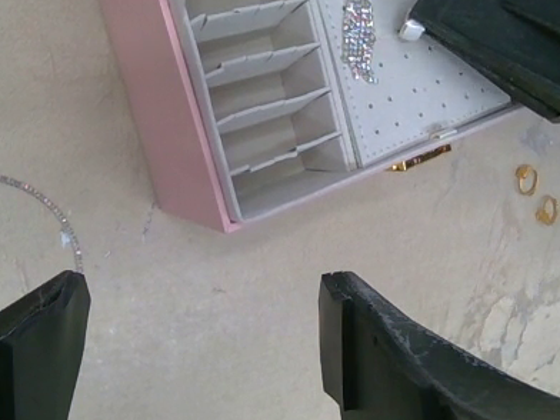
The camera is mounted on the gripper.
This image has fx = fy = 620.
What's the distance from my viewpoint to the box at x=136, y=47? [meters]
0.26 meters
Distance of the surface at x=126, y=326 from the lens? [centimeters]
31 centimeters
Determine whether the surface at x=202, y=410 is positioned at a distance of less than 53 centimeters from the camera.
yes
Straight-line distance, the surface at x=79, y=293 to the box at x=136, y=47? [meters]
0.16 meters
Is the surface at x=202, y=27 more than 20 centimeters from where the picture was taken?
yes
